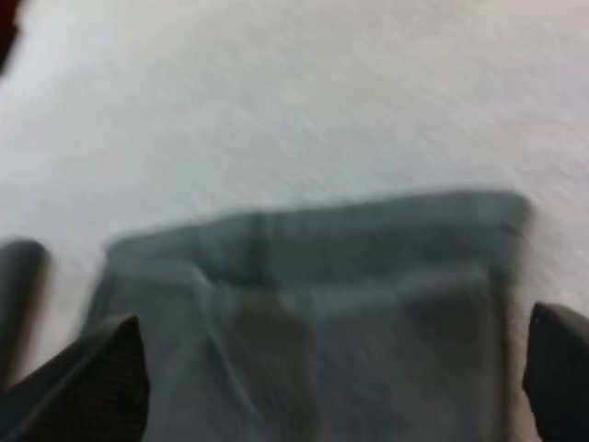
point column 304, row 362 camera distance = 0.27 m
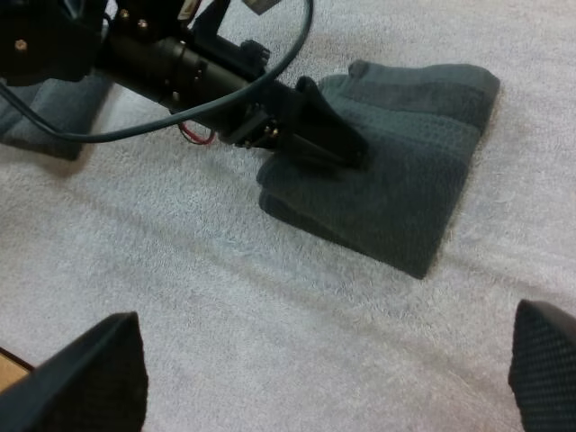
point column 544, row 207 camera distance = 0.39 m
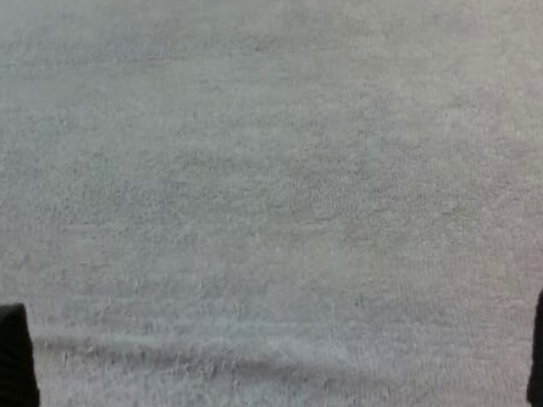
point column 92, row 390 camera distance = 0.37 m
